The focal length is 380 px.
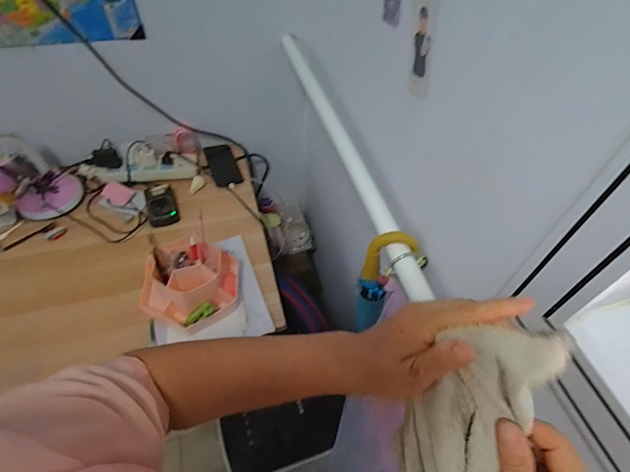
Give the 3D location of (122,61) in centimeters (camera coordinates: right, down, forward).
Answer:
(-47.0, -43.0, 96.4)

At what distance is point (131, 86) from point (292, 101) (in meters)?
0.449

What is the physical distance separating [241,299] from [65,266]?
40.6 cm

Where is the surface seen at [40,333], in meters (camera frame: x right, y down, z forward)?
(-0.552, 0.198, 0.800)

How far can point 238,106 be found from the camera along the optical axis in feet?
3.979

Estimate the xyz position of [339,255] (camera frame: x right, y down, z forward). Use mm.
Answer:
(96, 75, 1433)

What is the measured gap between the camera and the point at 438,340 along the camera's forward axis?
265 millimetres

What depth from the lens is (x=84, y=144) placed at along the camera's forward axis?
128.3 cm

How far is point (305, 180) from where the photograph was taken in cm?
134.9

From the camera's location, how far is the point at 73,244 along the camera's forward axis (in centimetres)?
90.6

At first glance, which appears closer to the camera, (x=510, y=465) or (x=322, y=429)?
(x=510, y=465)

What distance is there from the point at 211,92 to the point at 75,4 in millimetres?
419

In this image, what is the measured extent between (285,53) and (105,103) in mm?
540

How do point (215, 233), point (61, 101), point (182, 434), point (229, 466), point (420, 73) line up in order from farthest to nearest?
point (182, 434)
point (61, 101)
point (215, 233)
point (229, 466)
point (420, 73)

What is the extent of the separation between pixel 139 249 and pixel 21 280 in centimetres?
23.2

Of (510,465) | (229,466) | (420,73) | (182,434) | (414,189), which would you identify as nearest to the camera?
(510,465)

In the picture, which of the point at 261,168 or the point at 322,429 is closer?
the point at 322,429

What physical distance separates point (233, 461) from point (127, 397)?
0.581 meters

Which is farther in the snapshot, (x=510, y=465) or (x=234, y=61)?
(x=234, y=61)

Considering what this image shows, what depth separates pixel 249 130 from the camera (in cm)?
126.3

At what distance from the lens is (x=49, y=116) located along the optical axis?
1.116 meters

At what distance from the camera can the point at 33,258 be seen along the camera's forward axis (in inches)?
34.58

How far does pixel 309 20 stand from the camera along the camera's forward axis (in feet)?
3.846
